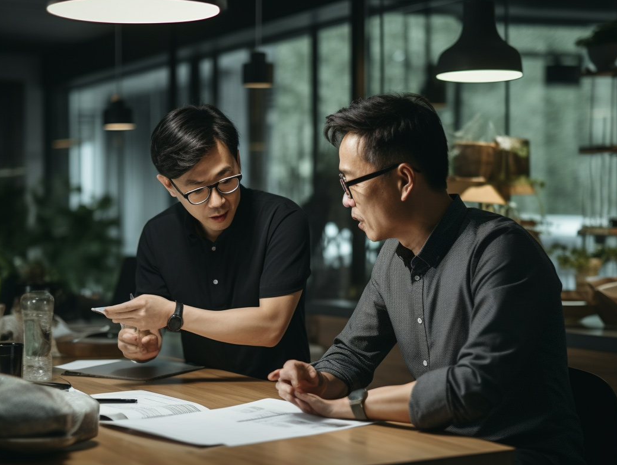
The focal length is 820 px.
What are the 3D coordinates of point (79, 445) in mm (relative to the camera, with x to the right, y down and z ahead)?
(-399, 371, 1420)

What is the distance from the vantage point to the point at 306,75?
6207mm

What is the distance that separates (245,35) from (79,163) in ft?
13.2

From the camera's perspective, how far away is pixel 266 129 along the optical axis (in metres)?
6.66

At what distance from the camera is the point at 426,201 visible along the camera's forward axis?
190cm

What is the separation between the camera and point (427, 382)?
1563 mm

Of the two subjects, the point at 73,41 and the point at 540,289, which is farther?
the point at 73,41

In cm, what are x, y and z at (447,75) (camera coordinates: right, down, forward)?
(66, -75, 391)

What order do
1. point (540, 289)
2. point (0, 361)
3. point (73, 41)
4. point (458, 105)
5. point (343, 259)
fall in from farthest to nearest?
point (73, 41), point (343, 259), point (458, 105), point (0, 361), point (540, 289)

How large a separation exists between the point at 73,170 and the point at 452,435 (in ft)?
30.2

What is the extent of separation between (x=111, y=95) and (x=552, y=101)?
6273 mm

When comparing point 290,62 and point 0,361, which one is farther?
point 290,62

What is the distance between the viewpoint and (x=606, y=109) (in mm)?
4121

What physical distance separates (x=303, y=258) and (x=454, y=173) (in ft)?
7.45

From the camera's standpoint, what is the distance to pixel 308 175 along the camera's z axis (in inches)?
239

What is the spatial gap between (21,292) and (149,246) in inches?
46.4

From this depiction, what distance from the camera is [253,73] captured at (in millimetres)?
5393

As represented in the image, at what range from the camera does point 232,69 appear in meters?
7.15

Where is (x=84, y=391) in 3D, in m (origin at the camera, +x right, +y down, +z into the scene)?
(-0.55, 0.39, 2.01)

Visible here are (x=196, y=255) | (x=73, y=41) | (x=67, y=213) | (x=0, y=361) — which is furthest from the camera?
(x=73, y=41)

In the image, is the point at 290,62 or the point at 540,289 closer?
the point at 540,289

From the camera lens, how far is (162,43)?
7.90 metres

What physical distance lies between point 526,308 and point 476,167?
2892mm
